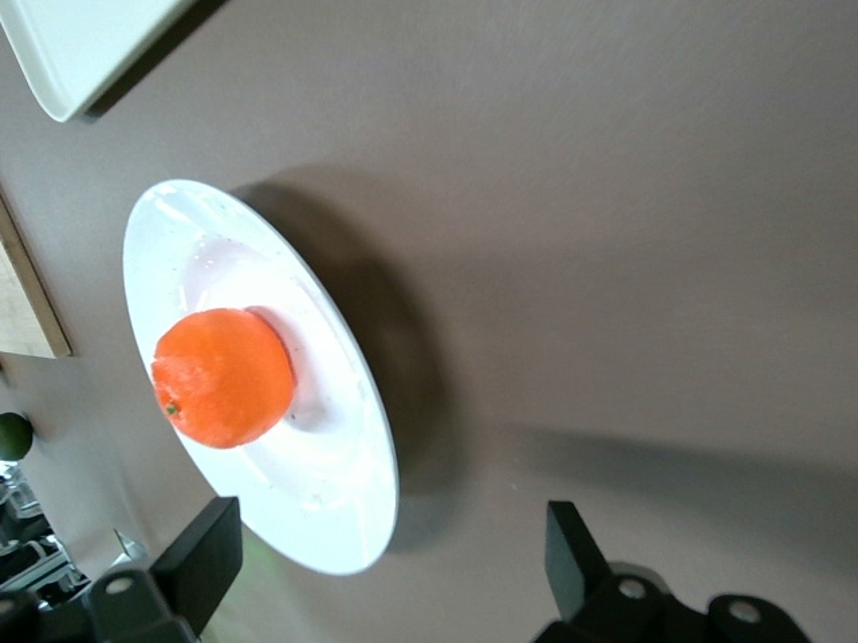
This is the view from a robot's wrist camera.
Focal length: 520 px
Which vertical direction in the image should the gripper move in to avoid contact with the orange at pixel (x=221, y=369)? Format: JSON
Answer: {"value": "down"}
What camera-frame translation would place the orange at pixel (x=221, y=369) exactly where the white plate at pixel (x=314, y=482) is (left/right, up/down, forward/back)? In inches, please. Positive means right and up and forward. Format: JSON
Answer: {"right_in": 1.3, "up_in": -2.7, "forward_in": 1.9}
